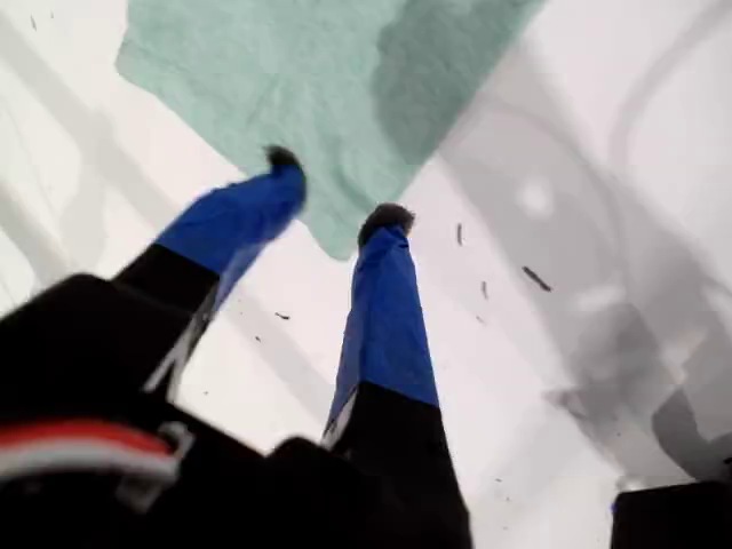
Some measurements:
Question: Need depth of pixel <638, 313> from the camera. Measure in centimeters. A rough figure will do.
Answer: About 23 centimeters.

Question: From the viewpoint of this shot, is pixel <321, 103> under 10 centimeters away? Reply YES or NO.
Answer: NO.

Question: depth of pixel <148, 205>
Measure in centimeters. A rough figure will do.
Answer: About 37 centimeters.

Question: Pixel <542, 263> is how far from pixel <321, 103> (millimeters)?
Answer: About 129 millimeters.

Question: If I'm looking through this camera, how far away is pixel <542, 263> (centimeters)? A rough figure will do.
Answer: About 24 centimeters.

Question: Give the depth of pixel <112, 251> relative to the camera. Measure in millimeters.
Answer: About 408 millimeters.

